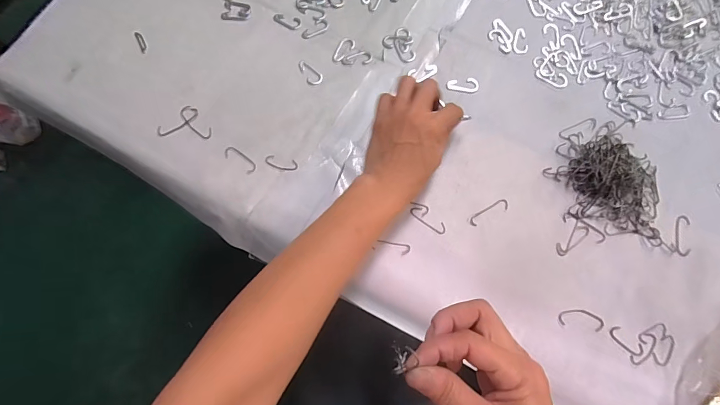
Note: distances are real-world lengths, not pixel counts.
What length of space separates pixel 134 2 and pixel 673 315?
0.695 meters

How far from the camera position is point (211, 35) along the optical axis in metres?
0.472

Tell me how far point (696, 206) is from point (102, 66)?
0.669 m

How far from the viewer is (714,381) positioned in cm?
33.6

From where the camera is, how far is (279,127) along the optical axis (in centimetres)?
43.7

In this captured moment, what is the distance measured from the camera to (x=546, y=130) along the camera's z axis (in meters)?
0.427

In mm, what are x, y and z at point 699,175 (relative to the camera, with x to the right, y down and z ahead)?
(354, -29, 401)

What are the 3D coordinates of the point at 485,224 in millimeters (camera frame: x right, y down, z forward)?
(129, 22, 397)

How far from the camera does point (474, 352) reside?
23.2 cm

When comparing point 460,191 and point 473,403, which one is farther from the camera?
point 460,191

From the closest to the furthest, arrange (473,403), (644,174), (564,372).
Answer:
(473,403)
(564,372)
(644,174)

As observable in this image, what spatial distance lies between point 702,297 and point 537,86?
26.6 cm

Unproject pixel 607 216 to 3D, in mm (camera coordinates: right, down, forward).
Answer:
(252, 14, 392)

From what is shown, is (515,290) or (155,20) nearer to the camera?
(515,290)

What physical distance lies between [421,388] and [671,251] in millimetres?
314

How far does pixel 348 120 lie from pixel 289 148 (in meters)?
0.074

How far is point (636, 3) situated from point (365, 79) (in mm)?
349

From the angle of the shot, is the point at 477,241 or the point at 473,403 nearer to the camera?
the point at 473,403

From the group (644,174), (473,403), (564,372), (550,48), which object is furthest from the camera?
(550,48)

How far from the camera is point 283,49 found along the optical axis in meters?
0.469

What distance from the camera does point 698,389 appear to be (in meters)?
0.340

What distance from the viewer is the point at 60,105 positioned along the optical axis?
0.442 metres

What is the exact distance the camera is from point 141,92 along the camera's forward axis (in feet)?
1.451
